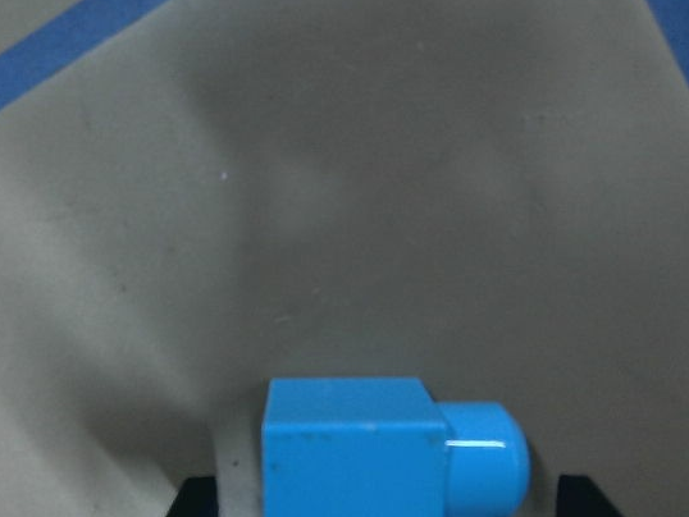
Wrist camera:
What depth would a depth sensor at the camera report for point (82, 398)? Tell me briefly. Maybe 14.6 cm.
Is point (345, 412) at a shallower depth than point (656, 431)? yes
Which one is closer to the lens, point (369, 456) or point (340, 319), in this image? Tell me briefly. That's point (369, 456).
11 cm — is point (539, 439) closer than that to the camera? no
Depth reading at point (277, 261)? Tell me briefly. That's 14.5 cm.
